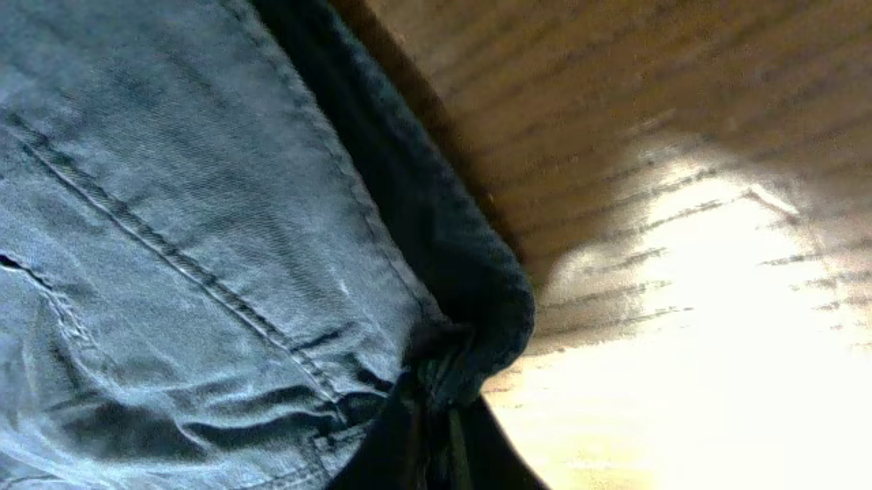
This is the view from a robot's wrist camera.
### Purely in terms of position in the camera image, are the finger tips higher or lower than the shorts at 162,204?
lower

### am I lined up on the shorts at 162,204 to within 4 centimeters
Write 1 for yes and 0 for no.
0

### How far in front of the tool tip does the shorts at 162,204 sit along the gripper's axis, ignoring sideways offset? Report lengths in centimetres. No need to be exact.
2 centimeters

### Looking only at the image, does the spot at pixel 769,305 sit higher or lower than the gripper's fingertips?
higher

